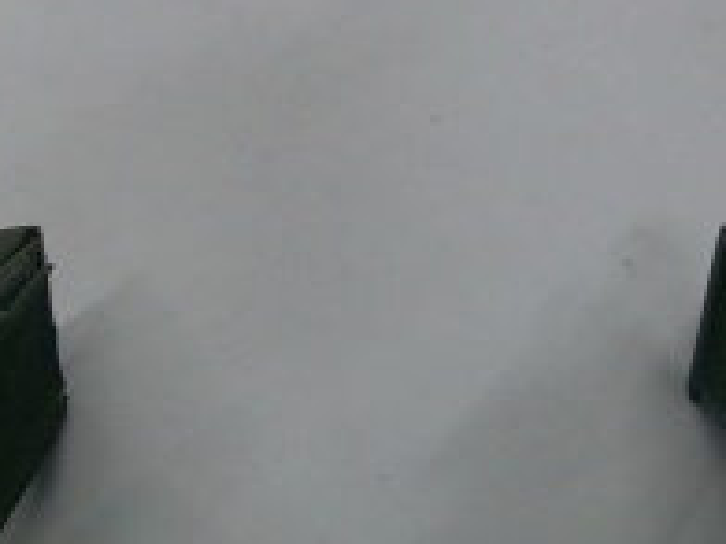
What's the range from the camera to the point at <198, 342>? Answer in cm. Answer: ~10.4 centimetres
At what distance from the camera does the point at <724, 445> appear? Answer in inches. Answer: ~4.0 inches
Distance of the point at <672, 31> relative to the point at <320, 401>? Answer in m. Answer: ~0.084 metres
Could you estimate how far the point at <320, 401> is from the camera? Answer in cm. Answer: ~10.1 centimetres
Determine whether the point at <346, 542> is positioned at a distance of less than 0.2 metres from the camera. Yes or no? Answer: Yes
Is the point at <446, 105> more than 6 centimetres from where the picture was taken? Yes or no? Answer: Yes
